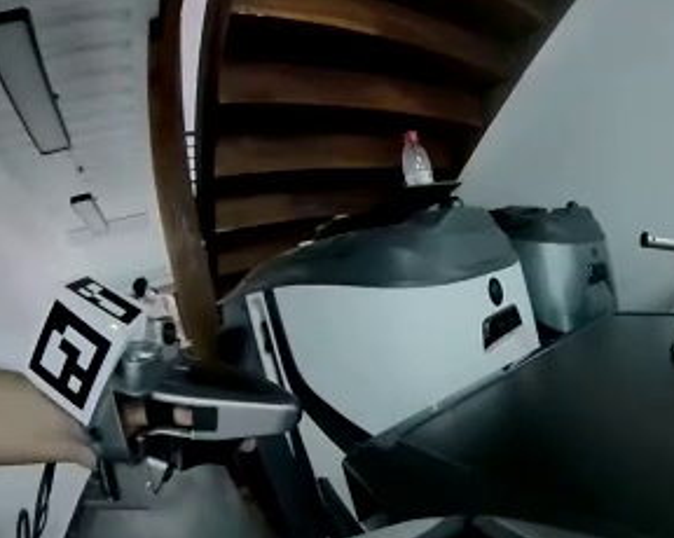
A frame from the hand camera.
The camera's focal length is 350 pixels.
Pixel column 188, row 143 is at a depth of 1608 mm.
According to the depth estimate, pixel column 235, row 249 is 1779 mm from the camera.
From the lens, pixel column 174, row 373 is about 271 mm away.
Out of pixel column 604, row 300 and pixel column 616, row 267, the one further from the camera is pixel column 616, row 267.
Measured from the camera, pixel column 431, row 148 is 1764 mm away.
